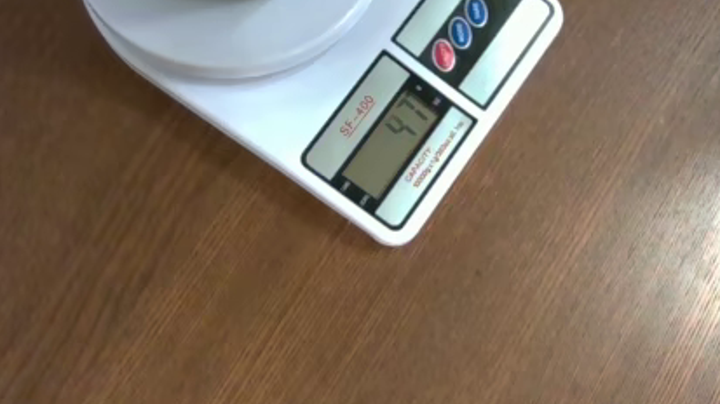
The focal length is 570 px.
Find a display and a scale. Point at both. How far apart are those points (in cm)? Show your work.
Display: pixel (384, 154), depth: about 26.2 cm
Scale: pixel (356, 72), depth: about 26.3 cm
Gap in the image plane: about 4.1 cm
Depth gap = 26.3 - 26.2 = 0.1 cm
Distance = sqrt(gap in the image plane^2 + depth gap^2) = sqrt(4.1^2 + 0.1^2) = 4.1 cm
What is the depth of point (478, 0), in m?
0.276
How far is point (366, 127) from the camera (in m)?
0.261
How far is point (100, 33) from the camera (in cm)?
28.3
